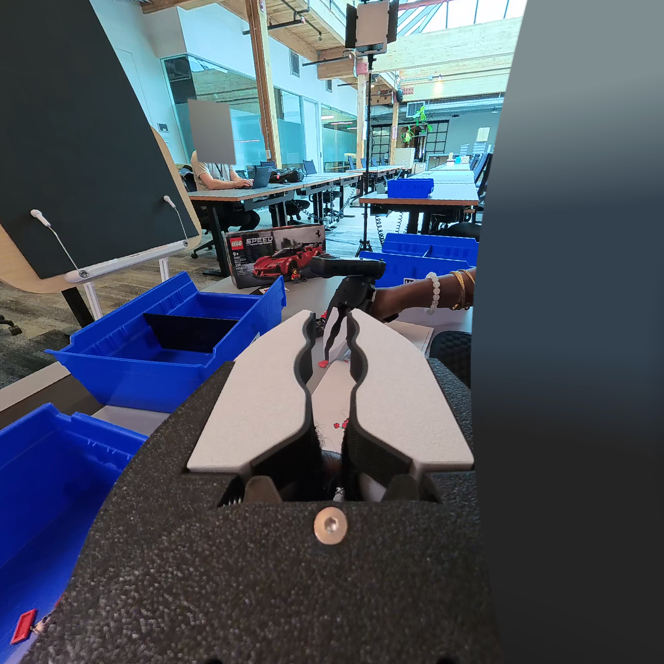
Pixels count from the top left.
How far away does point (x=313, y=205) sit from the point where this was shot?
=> 172.4 in from the camera.
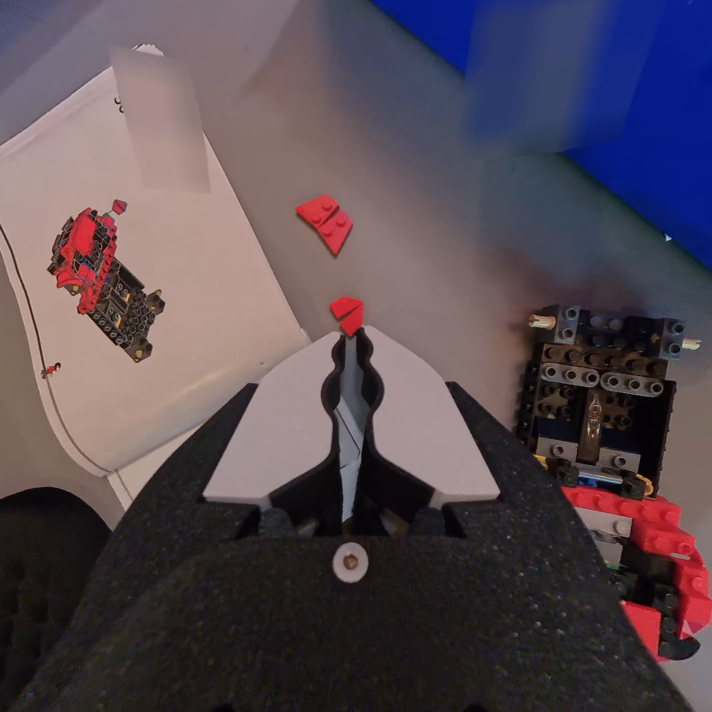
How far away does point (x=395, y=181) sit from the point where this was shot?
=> 5.7 in from the camera.
